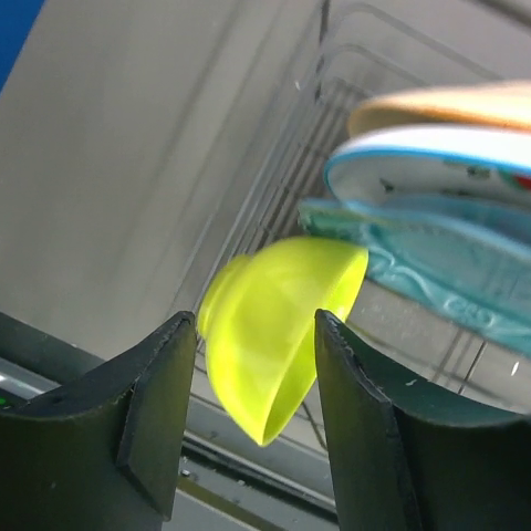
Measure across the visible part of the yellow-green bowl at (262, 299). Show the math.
Physical size ≈ 9.0 cm
Opposite edges: (223, 406), (312, 237)
Size in the image = sqrt((312 - 223)^2 + (406 - 237)^2) = 191 px
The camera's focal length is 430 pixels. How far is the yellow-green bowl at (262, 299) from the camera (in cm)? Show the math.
Distance from the camera = focal length * physical size / size in the image = 430 * 9.0 / 191 = 20.3 cm
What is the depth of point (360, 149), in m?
0.159
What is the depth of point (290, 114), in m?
0.290
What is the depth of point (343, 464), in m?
0.099
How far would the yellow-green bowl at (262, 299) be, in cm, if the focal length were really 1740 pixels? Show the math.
Distance from the camera = focal length * physical size / size in the image = 1740 * 9.0 / 191 = 82.0 cm
